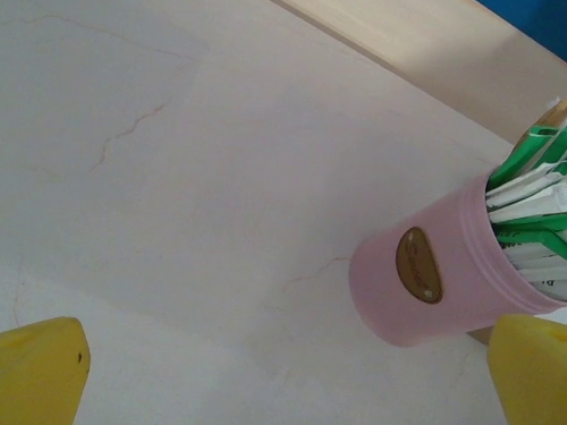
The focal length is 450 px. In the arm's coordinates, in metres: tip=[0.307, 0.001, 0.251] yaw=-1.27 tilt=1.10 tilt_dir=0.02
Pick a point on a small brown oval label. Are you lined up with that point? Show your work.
Small brown oval label: pixel (417, 269)
Where the gripper would land, going straight down: (105, 419)
Error right in the image: about 0.191 m
Error up in the image: about 0.098 m
Image right, in the arm's axes = (cos(yaw), sin(yaw)) = (cos(-1.27), sin(-1.27)) = (0.296, -0.955)
Image up, in the arm's axes = (-sin(yaw), cos(yaw)) = (0.955, 0.296)
Move = error right * image right + error up * image up = 0.191 * (0.296, -0.955) + 0.098 * (0.955, 0.296) = (0.150, -0.153) m
Target = tip + move = (0.307, 0.001) + (0.150, -0.153) = (0.457, -0.152) m
Length of the move = sqrt(0.150^2 + (-0.153)^2) = 0.214 m
Lined up (within 0.02 m)? 0.214 >= 0.02, so no
